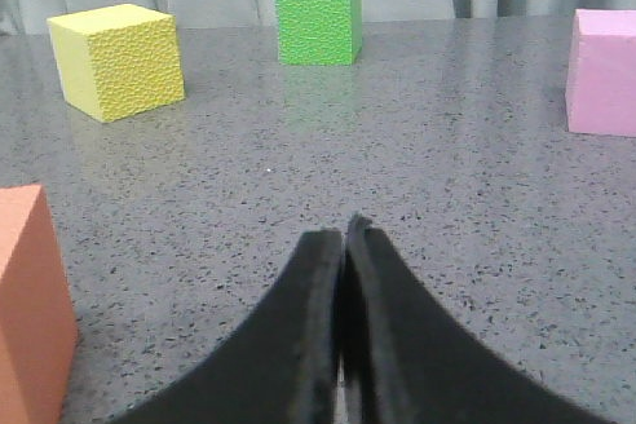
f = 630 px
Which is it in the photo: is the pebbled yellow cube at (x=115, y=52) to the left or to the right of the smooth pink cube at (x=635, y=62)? left
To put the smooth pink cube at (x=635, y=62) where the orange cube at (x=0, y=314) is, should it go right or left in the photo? left
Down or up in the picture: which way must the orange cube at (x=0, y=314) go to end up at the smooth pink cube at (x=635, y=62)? up
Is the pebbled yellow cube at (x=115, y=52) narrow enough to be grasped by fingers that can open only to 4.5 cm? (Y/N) N
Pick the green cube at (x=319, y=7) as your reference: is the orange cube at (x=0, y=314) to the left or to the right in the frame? left
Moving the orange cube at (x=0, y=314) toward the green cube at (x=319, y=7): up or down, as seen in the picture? up
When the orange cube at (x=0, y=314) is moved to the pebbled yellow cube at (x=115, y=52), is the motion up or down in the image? up
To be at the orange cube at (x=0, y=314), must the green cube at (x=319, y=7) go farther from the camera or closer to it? closer
